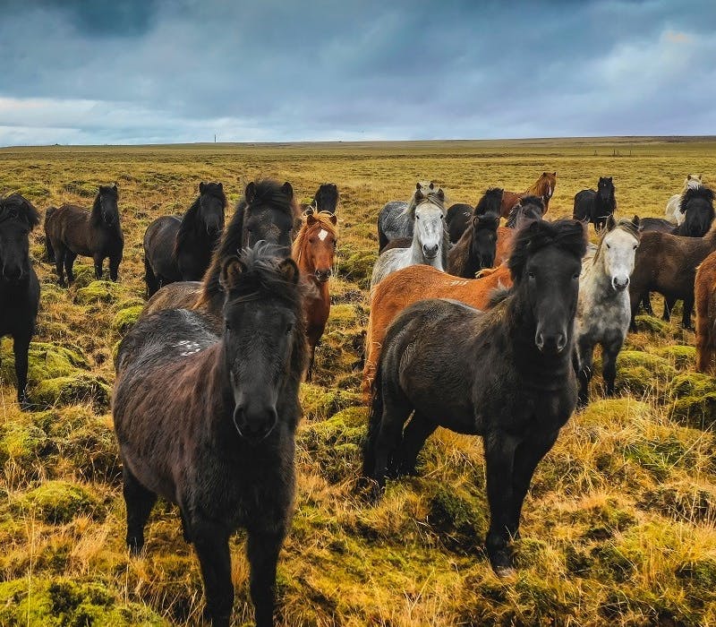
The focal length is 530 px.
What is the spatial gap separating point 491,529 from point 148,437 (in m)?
2.39

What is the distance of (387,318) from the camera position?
6402 mm

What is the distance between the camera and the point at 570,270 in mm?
3443

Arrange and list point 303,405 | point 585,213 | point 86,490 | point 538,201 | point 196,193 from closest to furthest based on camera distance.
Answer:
1. point 86,490
2. point 303,405
3. point 538,201
4. point 585,213
5. point 196,193

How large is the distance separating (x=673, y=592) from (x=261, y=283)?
302cm

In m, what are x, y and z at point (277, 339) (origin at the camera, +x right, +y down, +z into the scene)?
(-0.38, 0.12, 2.48)

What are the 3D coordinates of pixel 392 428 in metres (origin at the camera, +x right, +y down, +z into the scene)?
(0.31, 1.04, 4.75)

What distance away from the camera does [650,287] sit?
9.95 metres

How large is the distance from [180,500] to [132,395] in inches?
38.5

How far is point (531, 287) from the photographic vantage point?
11.4 feet

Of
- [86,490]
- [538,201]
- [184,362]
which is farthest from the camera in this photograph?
[538,201]

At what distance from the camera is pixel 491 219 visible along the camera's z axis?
8430 mm

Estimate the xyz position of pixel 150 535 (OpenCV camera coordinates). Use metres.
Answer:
(-1.52, 1.63, 3.88)

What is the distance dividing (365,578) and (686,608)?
1906mm

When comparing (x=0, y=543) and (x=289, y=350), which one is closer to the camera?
(x=289, y=350)

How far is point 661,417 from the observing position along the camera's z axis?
18.8ft

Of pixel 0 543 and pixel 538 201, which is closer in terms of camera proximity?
pixel 0 543

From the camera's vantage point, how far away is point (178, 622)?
3094 millimetres

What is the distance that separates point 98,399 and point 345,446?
2991 mm

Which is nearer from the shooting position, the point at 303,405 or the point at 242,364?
the point at 242,364

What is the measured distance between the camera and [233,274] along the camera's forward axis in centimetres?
259

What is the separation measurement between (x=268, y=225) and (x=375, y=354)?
197 cm

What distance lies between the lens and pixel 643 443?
512 cm
